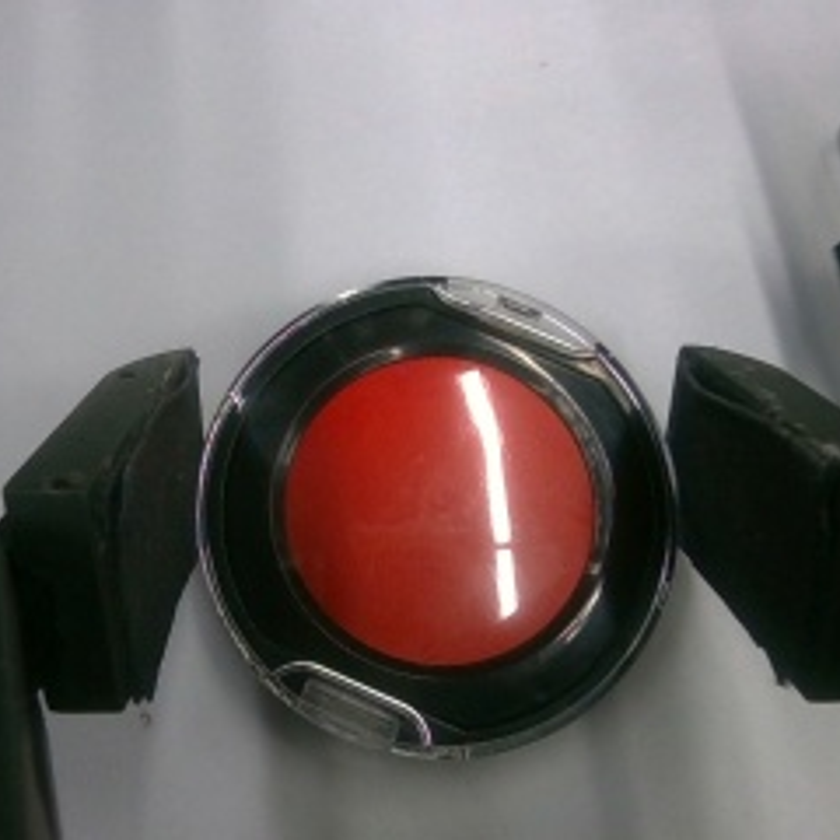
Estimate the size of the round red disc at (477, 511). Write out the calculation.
Real span: about 3.6 cm
Opposite edges: (285, 511), (593, 511)
Span in the image = 593 - 285 = 308 px
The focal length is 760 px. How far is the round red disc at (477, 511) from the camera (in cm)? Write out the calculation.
Distance from the camera = focal length * real span / span in the image = 760 * 3.6 / 308 = 8.9 cm
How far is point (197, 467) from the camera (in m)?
0.092
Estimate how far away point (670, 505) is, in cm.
8.8
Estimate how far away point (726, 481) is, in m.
0.082
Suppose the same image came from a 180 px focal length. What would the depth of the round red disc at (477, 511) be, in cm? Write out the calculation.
Distance from the camera = focal length * real span / span in the image = 180 * 3.6 / 308 = 2.1 cm
